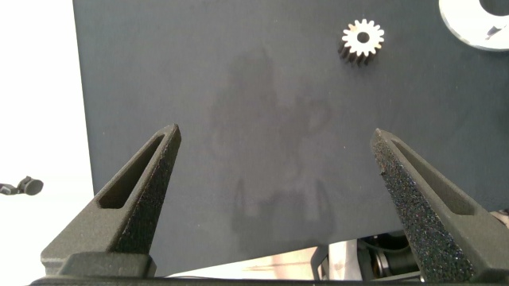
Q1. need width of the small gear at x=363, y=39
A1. about 4.8 cm

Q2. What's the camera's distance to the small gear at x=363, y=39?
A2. about 33.3 cm

